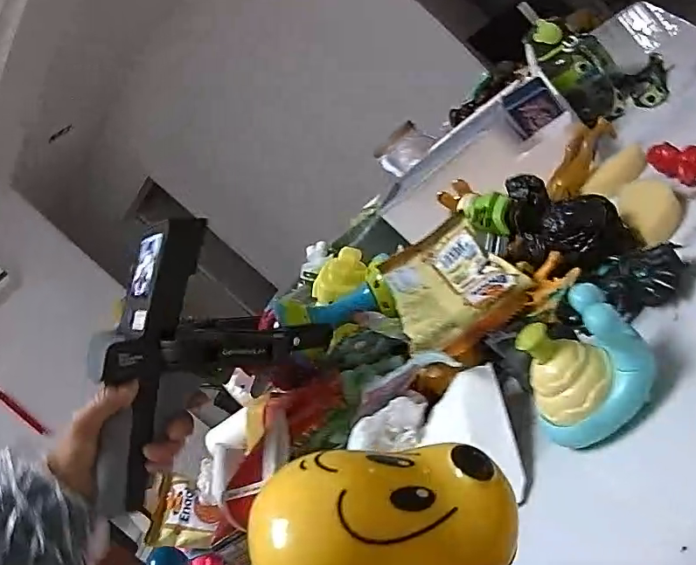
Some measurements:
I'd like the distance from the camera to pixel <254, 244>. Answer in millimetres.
4122
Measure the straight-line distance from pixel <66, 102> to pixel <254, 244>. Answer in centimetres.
180.8
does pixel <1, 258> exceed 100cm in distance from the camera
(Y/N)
Y
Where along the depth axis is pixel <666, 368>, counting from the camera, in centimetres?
23.8
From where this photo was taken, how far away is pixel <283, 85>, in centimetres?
335.1
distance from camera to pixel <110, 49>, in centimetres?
304.5
